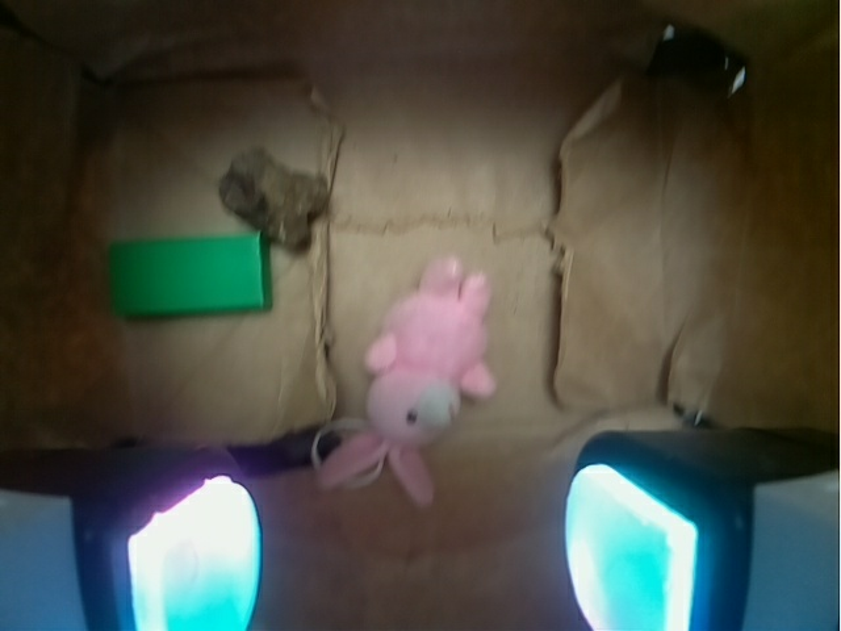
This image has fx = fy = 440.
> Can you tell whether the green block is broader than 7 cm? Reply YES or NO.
NO
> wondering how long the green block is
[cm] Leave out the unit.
6.6
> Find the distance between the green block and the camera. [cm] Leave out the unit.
17.4
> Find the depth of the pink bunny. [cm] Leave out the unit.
17.0
